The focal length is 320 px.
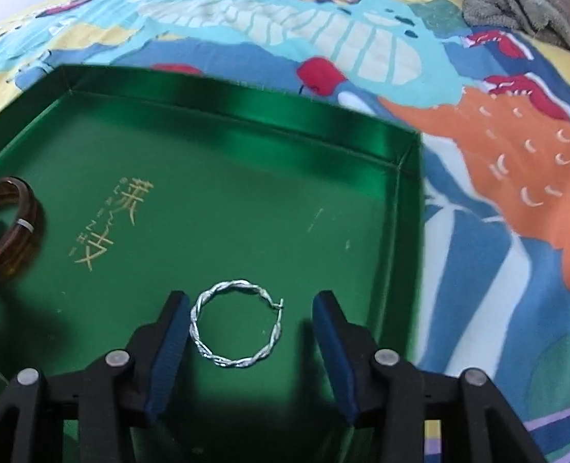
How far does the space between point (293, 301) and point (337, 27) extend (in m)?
0.367

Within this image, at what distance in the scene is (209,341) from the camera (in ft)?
0.408

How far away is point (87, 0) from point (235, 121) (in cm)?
67.7

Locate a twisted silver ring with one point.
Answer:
[238,330]

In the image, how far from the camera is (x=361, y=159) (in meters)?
0.197

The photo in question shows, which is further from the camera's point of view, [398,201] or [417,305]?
[398,201]

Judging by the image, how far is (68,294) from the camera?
12.4 centimetres

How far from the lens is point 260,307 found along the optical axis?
0.136 meters

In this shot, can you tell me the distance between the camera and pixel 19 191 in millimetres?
136

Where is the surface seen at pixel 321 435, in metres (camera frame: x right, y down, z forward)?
(0.017, 0.082, 0.107)

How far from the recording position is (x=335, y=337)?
89mm

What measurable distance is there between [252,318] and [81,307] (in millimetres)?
81

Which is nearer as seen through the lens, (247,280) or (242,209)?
(247,280)

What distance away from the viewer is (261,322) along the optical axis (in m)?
0.132

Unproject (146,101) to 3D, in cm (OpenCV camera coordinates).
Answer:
(-10.6, -10.0, 21.1)

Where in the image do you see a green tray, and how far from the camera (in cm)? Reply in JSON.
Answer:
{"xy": [235, 115], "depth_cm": 20.3}

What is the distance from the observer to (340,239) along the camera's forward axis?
16.3 cm

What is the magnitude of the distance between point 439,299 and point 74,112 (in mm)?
284

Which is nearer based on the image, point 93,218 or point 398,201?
point 93,218
